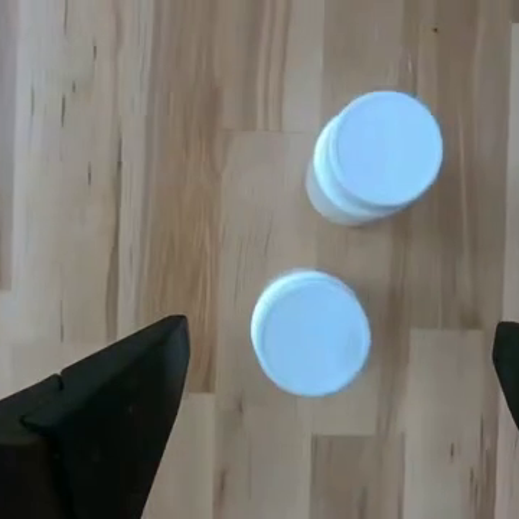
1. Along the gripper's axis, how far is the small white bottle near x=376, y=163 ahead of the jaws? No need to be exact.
Around 0.05 metres.
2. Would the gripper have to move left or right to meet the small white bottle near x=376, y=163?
Right.
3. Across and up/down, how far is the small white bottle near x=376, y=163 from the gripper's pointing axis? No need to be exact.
0.01 metres to the right / 0.04 metres up.
